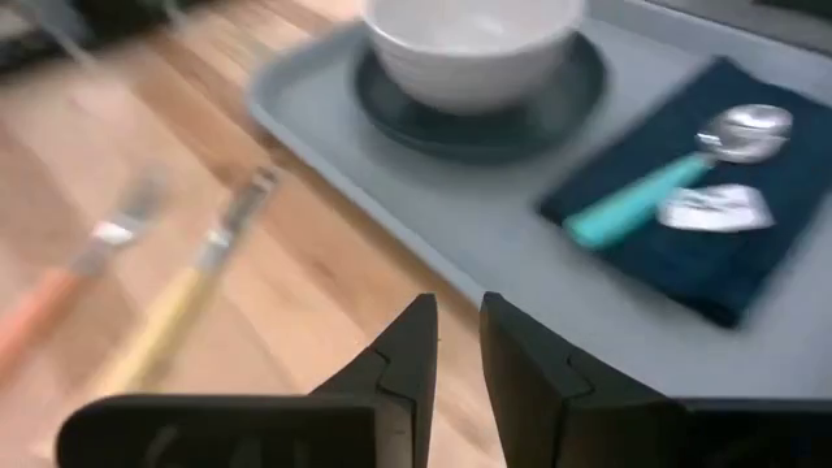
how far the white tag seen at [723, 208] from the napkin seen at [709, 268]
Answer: Approximately 4.8 cm.
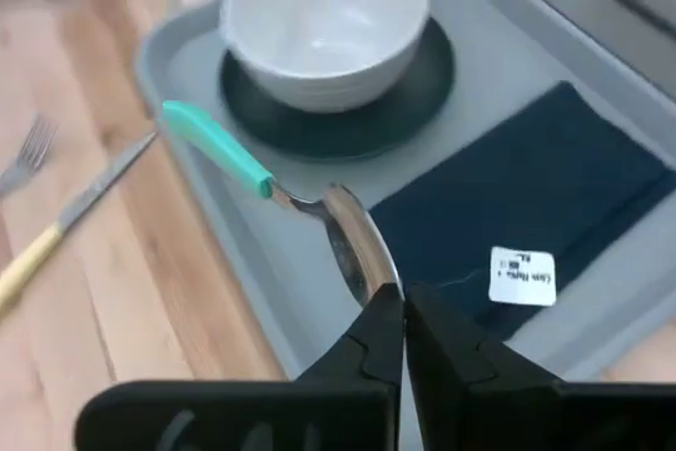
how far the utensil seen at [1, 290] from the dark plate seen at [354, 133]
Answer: Approximately 27.8 cm.
